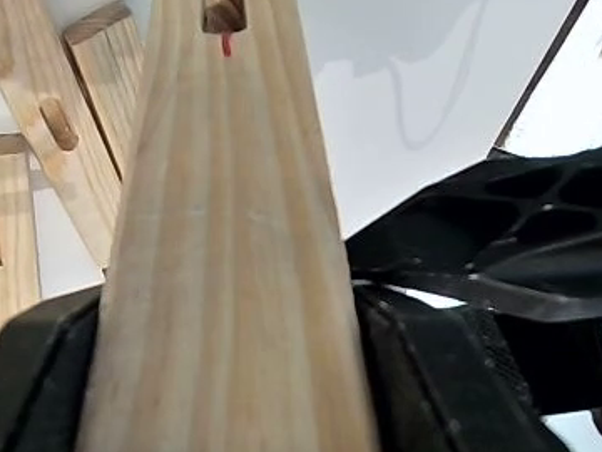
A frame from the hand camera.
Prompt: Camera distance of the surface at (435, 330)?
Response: Roughly 7.3 cm.

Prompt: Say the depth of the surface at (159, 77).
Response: I'd say 11.7 cm.

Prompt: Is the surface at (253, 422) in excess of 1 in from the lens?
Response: Yep.

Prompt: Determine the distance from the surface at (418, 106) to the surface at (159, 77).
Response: 36.7 cm

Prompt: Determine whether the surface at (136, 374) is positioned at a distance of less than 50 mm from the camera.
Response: Nope.

